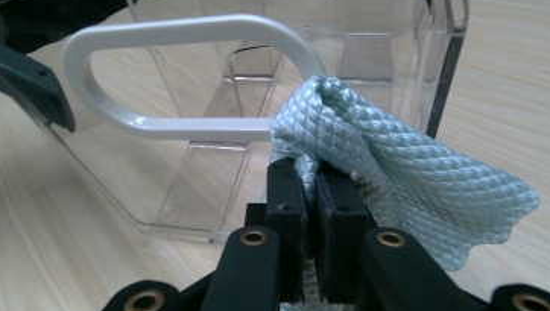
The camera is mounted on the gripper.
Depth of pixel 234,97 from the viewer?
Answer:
28.8 cm
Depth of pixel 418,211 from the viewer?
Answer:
9.9 cm
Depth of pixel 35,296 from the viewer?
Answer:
18.5 cm
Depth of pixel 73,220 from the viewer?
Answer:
22.0 cm
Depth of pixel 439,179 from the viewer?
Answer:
8.7 cm
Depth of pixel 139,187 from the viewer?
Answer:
23.2 cm
